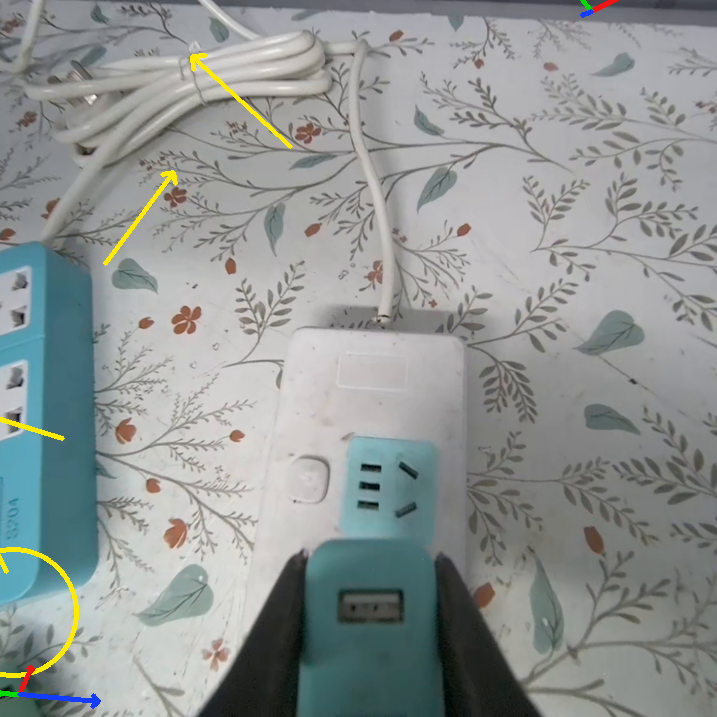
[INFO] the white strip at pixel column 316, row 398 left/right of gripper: left
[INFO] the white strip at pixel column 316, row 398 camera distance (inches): 6.5
